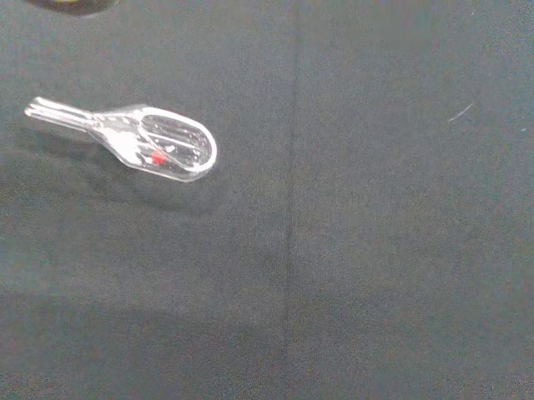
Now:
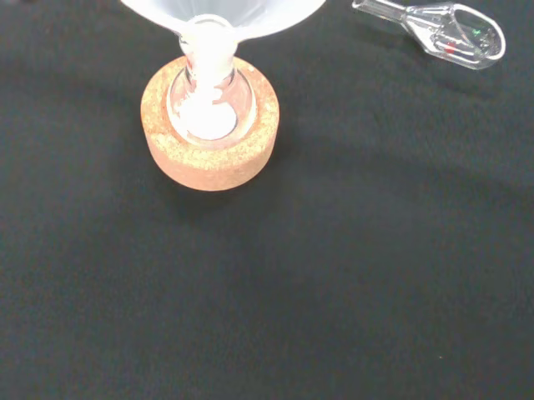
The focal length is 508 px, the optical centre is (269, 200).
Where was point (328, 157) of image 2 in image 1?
out of view
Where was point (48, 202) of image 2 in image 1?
out of view
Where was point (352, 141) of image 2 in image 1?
[6, 288]
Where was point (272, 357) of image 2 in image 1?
out of view
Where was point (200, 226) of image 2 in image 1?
out of view
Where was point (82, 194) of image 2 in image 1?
out of view
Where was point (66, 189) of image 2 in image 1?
out of view
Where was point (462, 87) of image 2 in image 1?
[170, 203]
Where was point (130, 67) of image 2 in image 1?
out of view
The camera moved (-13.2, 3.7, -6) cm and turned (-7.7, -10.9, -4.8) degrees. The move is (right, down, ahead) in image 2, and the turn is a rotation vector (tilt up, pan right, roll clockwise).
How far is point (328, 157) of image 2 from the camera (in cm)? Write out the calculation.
Match in image 1: out of view, so can't triangulate
Depth ≈ 32.1 cm
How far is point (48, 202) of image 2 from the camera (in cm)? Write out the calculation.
Match in image 1: out of view, so can't triangulate
Depth ≈ 29.1 cm
